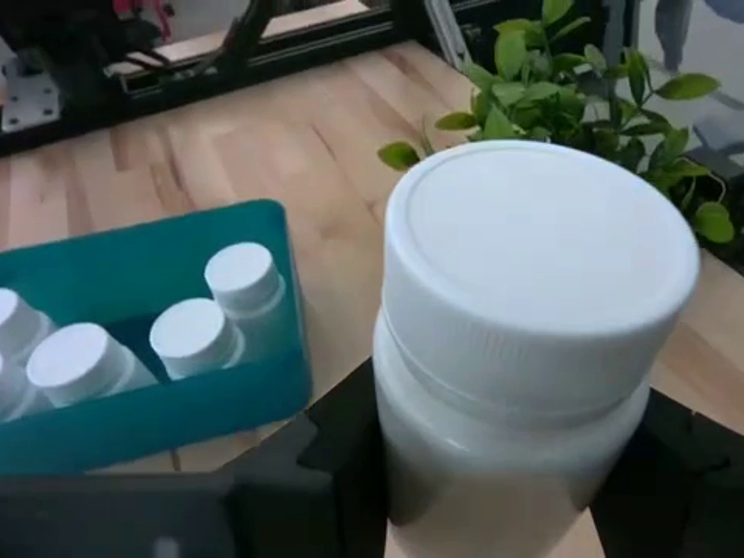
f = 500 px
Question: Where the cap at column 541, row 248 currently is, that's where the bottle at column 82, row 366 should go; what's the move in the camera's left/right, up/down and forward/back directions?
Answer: 17.2 cm to the right / 4.1 cm up / 17.4 cm back

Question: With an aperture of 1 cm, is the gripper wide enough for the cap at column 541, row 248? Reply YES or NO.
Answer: NO

